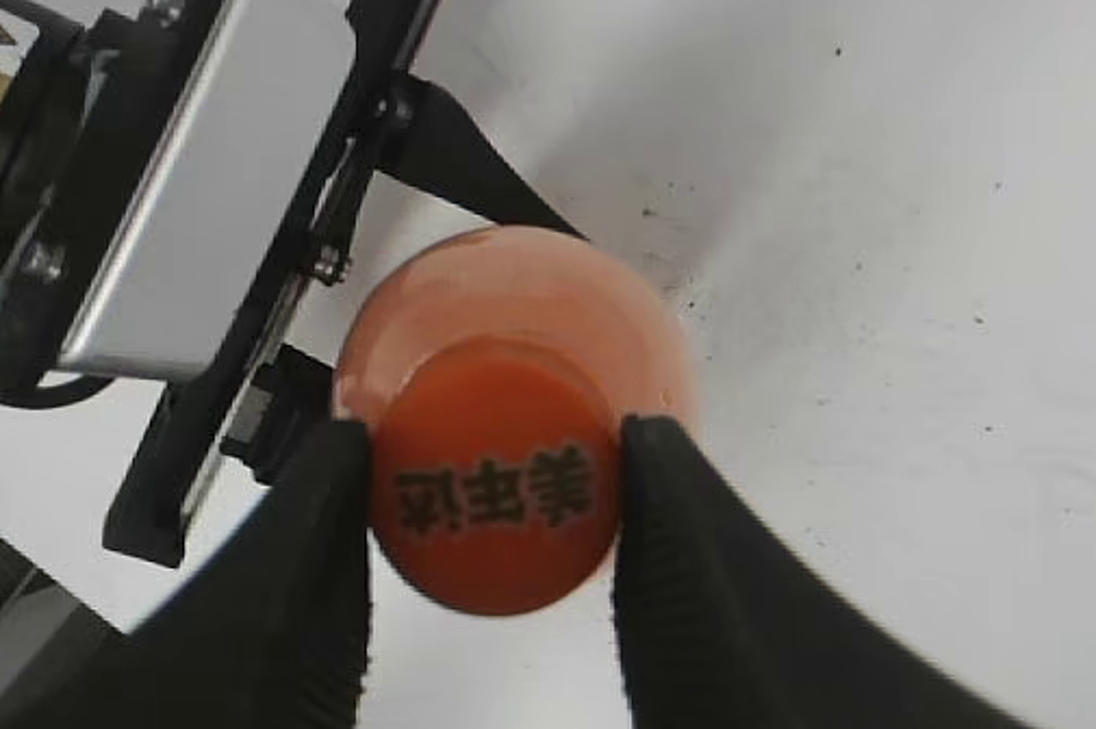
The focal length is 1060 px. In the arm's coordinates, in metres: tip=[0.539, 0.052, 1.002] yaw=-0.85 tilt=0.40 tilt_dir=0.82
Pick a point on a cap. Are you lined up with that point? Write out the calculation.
Cap: at (498, 502)
Going straight down, the gripper lands at: (497, 501)
Offset right in the picture ≈ 0.001 m
Offset up in the picture ≈ 0.001 m
Picture right, in the arm's axes = (cos(yaw), sin(yaw)) = (cos(-0.85), sin(-0.85)) = (0.660, -0.751)
Picture up, in the arm's axes = (-sin(yaw), cos(yaw)) = (0.751, 0.660)
Move = offset right × picture right + offset up × picture up = 0.001 × (0.660, -0.751) + 0.001 × (0.751, 0.660) = (0.001, 0.000) m
New position = tip + move = (0.539, 0.052) + (0.001, 0.000) = (0.540, 0.052) m
Length of the move = √(0.001² + 0.000²) = 0.001 m
Lined up (within 0.02 m)? 0.001 < 0.02, so yes
